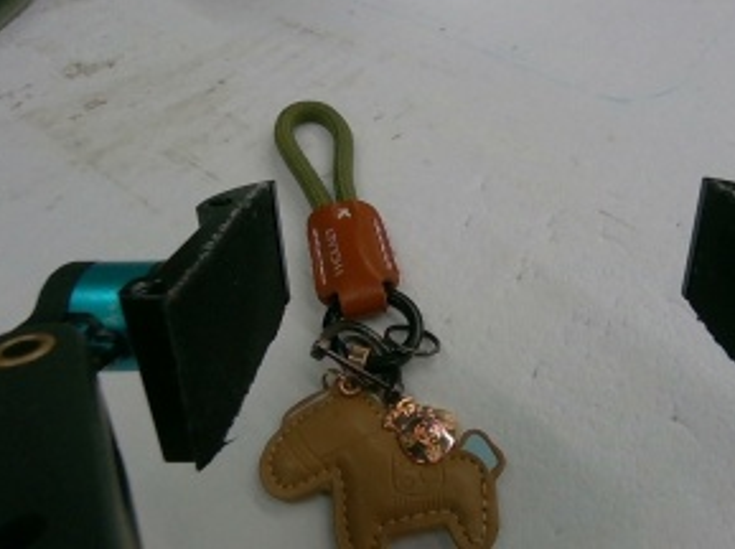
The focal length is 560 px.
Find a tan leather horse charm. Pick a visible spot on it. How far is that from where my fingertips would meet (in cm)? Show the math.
Where the fingertips would meet: at (485, 275), depth ≈ 11.2 cm
Tan leather horse charm: at (331, 453), depth ≈ 12.4 cm
Ahead = object depth − fingertip depth = 12.4 − 11.2 = 1.2 cm
Right of the fingertips ≈ -3.4 cm
Down from the fingertips ≈ 4.1 cm
Total distance = √(ahead² + right² + down²) = √(1.2² + (-3.4)² + 4.1²) = 5.5 cm
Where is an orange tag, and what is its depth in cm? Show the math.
Pixel: (354, 268)
Opposite edges: (314, 265), (390, 253)
Size in the image = √((390 − 314)² + (265 − 253)²) = 77 px
Actual size ≈ 2.2 cm
Distance from the camera = focal length × actual size / size in the image = 560 × 2.2 / 77 = 16.0 cm
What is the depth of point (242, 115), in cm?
22.1
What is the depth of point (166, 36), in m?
0.26
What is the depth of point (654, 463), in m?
0.13
